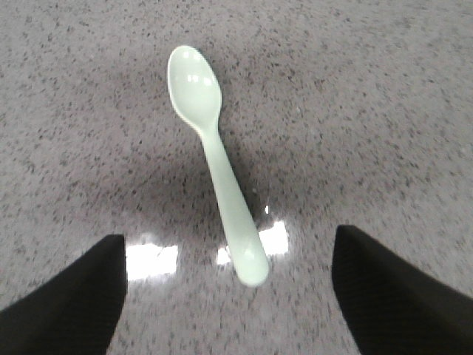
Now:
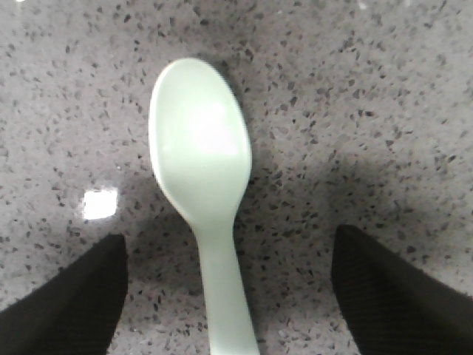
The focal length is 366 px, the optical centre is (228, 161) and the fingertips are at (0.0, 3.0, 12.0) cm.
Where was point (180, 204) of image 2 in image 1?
[184, 114]
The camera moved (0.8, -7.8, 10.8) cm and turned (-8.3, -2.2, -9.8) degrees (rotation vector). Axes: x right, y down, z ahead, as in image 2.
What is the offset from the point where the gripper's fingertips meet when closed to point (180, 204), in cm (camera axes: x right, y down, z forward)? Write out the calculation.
In image 1: (184, 114)
Lens distortion: small
Without the rotation = (184, 114) rotated by (8.3, 2.2, 9.8) degrees = (210, 53)
Disparity in y = 53 - 204 = -151 px
Pixels from centre = 53 - 161 = -108 px
Depth = (focal length * move down - pixels from centre * move ahead) / disparity = (366 * (-7.8) - (-108) * 10.8) / (-151) = (-2854.8 - (-1166.4)) / (-151) = -1688.4 / (-151) = 11.2 cm
Right of the camera = (x - centre x) * depth / focal length = (180 - 228) * 11.2 / 366 = -1.5 cm
Down from the camera = (y - centre y) * depth / focal length = (204 - 161) * 11.2 / 366 = 1.3 cm
From the fingertips = (right, down, depth) - fingertips = (-1.5, 1.3, 11.2) - (0.0, 3.0, 12.0) = (-1.5, -1.7, -0.8) cm
Between the fingers? no
